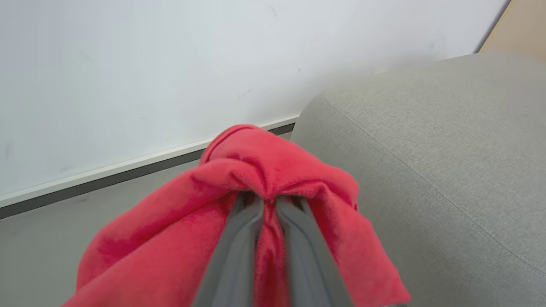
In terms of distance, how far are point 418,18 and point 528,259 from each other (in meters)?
0.936

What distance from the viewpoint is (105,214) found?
0.651 metres

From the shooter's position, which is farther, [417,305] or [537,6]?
[537,6]

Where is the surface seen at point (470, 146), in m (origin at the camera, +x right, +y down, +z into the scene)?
(0.357, -0.013, 0.466)

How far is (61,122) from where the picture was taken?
542 mm

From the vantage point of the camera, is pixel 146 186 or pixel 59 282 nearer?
pixel 59 282

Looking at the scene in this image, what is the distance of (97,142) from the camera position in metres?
0.617

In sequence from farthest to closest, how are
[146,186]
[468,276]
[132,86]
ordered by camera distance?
[146,186], [132,86], [468,276]

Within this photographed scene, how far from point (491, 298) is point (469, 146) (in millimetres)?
248

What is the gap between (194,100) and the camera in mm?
693

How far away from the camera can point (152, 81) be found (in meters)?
0.597

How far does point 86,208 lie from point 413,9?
124.3 centimetres

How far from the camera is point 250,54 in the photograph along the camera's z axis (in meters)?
0.695

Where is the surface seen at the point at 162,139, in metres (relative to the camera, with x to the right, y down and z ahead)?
(-0.314, -0.039, 0.720)

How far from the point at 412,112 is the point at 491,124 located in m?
0.153

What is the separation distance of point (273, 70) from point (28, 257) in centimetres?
78.0

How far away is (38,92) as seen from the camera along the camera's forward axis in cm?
48.0

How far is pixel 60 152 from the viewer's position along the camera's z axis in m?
0.582

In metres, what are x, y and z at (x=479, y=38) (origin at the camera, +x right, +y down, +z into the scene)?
(1.138, -0.635, 1.403)

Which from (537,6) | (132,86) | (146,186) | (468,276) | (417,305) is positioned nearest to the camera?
(468,276)

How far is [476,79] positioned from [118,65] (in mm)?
854

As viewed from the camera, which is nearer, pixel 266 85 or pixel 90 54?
pixel 90 54

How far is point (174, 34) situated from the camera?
1.820 ft
